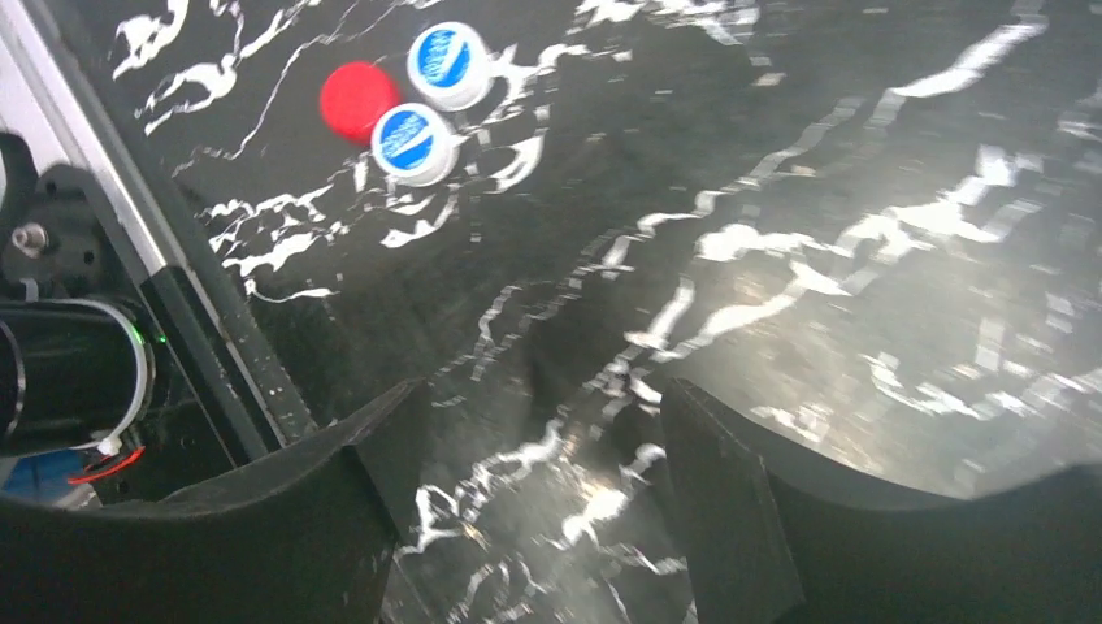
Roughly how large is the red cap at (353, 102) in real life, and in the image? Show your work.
Real span ≈ 3.3 cm
Opposite edges: (333, 132), (379, 67)
Span in pixels = √((379 − 333)² + (132 − 67)²) = 80 px
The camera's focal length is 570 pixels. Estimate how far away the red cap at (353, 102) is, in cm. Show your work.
Distance = focal length × real span ÷ span in pixels = 570 × 3.3 ÷ 80 = 23.5 cm
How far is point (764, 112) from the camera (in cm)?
21.2
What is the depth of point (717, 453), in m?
0.10
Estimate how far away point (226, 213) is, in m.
0.25
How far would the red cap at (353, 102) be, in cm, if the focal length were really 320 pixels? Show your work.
Distance = focal length × real span ÷ span in pixels = 320 × 3.3 ÷ 80 = 13.2 cm
